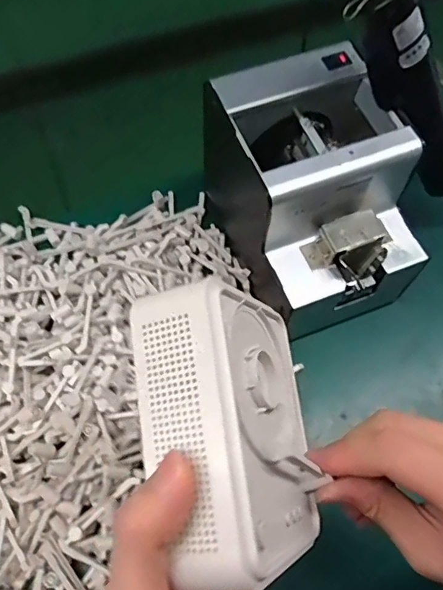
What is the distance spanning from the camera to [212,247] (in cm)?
47.5

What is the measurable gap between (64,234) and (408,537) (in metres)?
0.40

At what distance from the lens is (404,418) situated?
231 millimetres

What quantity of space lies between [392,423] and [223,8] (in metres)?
0.83

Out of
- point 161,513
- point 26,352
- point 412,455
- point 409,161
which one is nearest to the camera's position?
point 161,513

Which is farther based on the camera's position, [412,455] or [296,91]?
[296,91]

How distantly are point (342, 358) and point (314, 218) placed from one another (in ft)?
0.43

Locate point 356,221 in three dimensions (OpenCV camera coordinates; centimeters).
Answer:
(10.3, -5.5, 37.9)

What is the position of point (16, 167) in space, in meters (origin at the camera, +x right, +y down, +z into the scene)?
(-0.220, -0.136, 0.532)

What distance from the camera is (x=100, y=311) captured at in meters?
0.42

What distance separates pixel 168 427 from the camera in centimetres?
19.3

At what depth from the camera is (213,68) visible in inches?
20.56

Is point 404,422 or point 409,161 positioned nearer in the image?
point 404,422

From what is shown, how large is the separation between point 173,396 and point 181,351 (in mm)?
18

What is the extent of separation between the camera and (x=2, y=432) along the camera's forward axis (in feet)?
1.25

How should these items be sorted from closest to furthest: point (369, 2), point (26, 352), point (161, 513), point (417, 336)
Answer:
1. point (161, 513)
2. point (369, 2)
3. point (26, 352)
4. point (417, 336)

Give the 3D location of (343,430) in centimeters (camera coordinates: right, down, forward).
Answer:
(10.5, 11.7, 41.2)

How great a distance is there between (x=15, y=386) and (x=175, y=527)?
0.28m

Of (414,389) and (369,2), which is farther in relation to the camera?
(414,389)

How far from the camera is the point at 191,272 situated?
0.46 meters

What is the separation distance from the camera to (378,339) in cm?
45.4

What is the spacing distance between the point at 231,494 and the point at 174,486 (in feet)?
0.07

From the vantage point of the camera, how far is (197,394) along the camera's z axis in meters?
0.19
